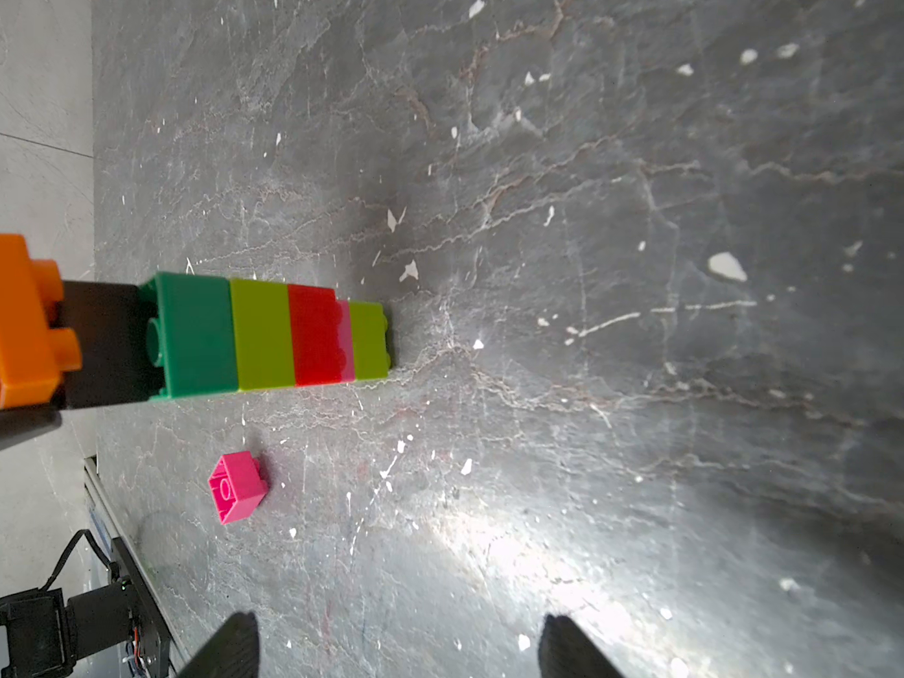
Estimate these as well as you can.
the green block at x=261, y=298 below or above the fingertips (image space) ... above
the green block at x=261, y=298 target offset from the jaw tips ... 5 centimetres to the left, 5 centimetres up, 7 centimetres forward
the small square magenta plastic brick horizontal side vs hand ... left
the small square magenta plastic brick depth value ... 27 centimetres
